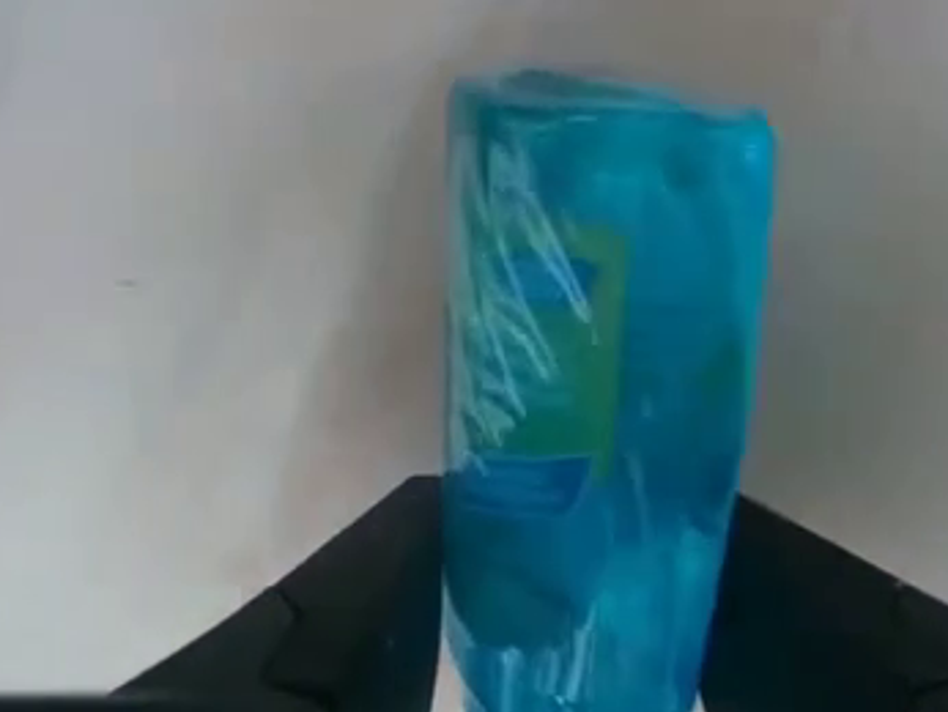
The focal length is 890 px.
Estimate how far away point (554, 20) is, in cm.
8.7
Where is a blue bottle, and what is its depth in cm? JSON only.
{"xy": [612, 179], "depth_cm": 7.0}
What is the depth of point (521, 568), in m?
0.080
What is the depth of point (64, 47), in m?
0.097
